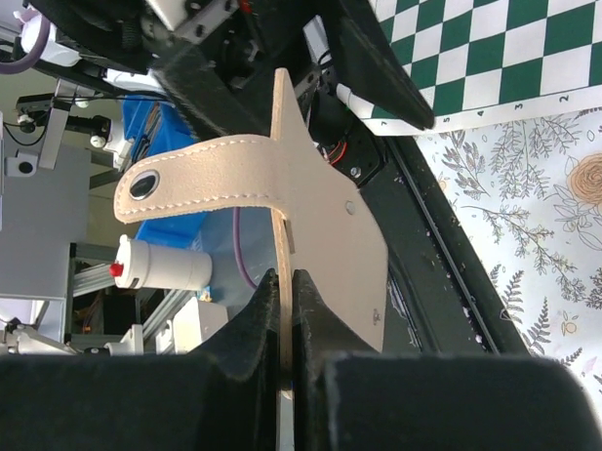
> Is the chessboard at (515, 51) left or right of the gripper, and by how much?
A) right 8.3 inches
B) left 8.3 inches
A) right 8.3 inches
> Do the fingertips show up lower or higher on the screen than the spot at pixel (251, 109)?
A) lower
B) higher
A) lower
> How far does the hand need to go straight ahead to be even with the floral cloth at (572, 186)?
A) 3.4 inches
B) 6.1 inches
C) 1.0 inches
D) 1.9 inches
B) 6.1 inches
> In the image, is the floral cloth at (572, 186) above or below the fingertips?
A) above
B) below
A) above
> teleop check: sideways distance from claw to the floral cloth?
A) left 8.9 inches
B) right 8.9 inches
B) right 8.9 inches
